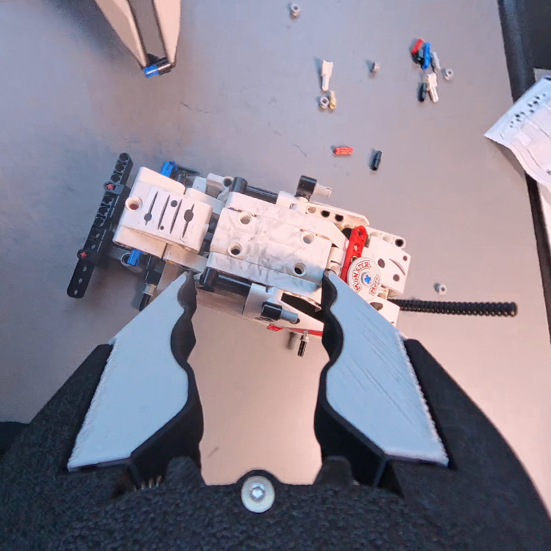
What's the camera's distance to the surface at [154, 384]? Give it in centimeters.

~7.3 cm

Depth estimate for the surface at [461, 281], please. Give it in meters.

~0.270 m

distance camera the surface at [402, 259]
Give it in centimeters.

~17.6 cm

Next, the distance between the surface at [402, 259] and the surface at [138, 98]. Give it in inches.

~8.7 in

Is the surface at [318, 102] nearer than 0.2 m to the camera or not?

no

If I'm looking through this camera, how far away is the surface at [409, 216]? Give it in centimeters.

~26.9 cm

